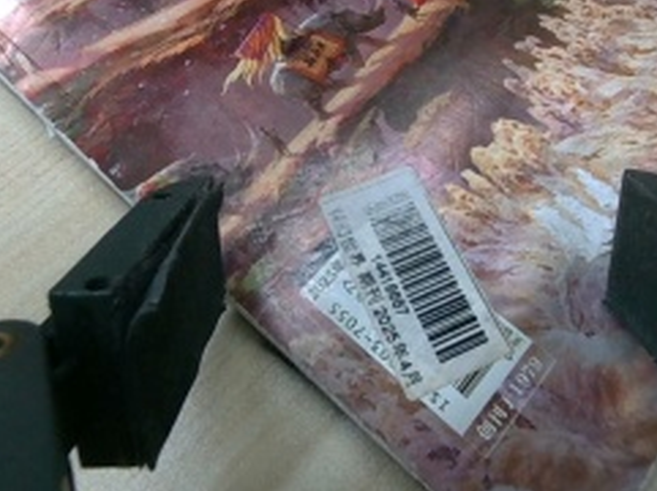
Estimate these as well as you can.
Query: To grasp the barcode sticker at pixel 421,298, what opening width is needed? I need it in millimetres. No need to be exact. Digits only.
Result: 18
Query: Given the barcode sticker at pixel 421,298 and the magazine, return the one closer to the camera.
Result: barcode sticker
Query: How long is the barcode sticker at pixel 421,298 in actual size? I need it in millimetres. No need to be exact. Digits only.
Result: 38
